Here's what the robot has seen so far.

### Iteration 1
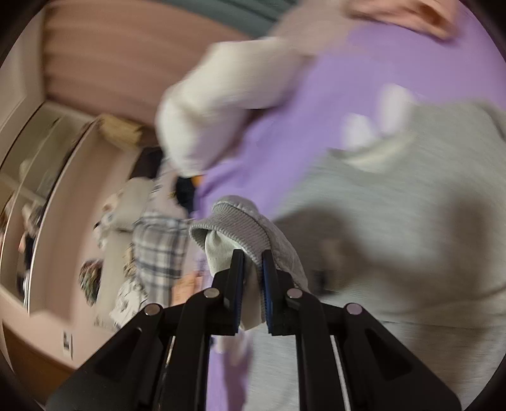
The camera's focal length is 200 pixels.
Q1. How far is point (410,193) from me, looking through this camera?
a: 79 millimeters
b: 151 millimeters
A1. b

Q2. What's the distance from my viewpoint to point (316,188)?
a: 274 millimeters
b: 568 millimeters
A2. a

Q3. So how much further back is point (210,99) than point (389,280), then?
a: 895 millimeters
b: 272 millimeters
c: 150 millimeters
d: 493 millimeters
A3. c


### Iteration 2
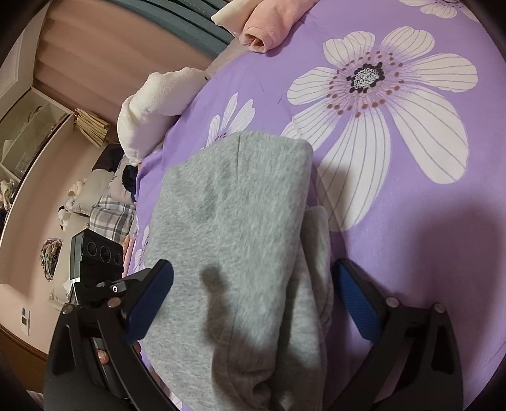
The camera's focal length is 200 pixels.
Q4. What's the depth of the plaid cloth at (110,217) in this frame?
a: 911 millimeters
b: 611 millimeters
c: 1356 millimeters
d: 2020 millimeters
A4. a

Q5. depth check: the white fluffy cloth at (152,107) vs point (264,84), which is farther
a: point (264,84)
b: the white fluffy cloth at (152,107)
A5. b

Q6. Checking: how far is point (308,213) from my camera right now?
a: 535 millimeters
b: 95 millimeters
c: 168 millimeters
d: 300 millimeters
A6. b

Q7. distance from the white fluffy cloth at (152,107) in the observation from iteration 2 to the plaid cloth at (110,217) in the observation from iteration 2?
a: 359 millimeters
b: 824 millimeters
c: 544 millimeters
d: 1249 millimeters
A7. b

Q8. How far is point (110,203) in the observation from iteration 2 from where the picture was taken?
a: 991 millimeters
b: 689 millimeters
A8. a

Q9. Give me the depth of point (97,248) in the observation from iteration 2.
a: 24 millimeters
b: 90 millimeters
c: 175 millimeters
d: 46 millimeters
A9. c

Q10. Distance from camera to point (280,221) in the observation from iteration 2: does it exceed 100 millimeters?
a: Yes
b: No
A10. b

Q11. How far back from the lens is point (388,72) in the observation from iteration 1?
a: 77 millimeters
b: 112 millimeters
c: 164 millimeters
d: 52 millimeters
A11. c

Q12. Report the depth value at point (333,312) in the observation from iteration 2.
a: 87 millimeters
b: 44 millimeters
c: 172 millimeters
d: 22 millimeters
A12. a

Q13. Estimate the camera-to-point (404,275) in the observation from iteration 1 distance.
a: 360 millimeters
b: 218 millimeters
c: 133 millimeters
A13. c

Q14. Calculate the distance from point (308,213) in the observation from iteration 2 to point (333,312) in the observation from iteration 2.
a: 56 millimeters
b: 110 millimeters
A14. a

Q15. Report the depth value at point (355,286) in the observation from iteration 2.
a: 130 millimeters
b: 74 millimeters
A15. b

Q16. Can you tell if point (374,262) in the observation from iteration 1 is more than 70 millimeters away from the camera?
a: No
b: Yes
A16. b

